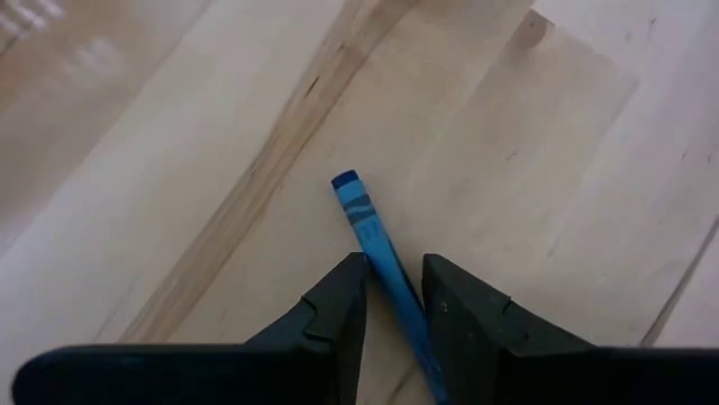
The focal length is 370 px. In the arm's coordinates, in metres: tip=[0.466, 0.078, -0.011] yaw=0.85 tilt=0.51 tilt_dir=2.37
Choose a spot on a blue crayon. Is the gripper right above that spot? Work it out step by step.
Blue crayon: pixel (371, 230)
Where the gripper would land: (396, 269)
Error right in the image ≈ -0.008 m
Error up in the image ≈ 0.010 m
Image right, in the arm's axes = (cos(yaw), sin(yaw)) = (cos(0.85), sin(0.85)) = (0.660, 0.751)
Image up, in the arm's axes = (-sin(yaw), cos(yaw)) = (-0.751, 0.660)
Move = error right * image right + error up * image up = -0.008 * (0.660, 0.751) + 0.010 * (-0.751, 0.660) = (-0.013, 0.001) m
Goal = tip + move = (0.466, 0.078) + (-0.013, 0.001) = (0.453, 0.079) m
Distance to move = sqrt((-0.013)^2 + 0.001^2) = 0.013 m
Lined up (within 0.02 m)? 0.013 < 0.02, so yes
